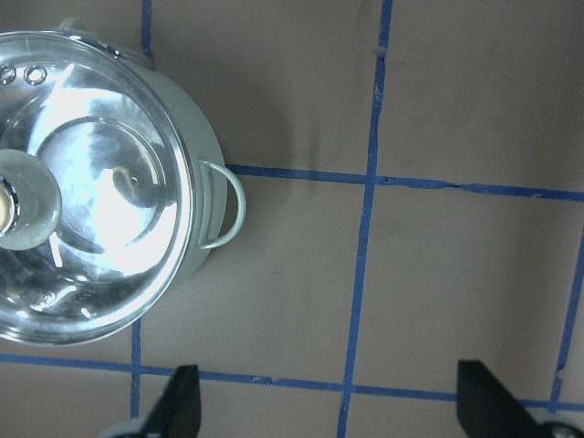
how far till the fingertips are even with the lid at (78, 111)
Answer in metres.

Depth-wise, along the approach, the lid at (78, 111) lies in front of the fingers by 0.247 m.

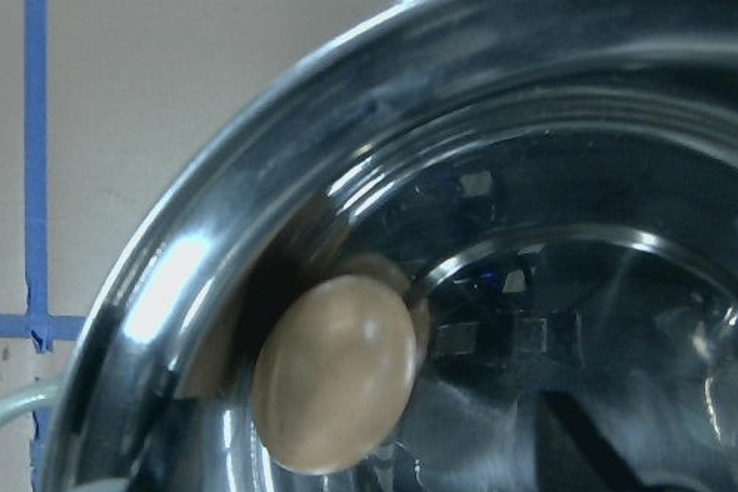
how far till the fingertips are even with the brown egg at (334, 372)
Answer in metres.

Depth-wise, along the approach, the brown egg at (334, 372) lies in front of the fingers by 0.029 m.

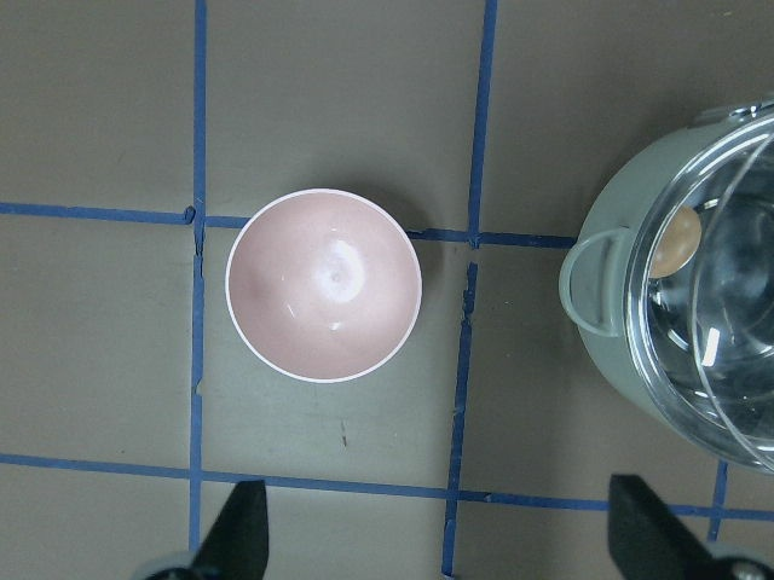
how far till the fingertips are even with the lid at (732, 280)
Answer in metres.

Depth-wise, along the approach, the lid at (732, 280) lies in front of the fingers by 0.281 m.

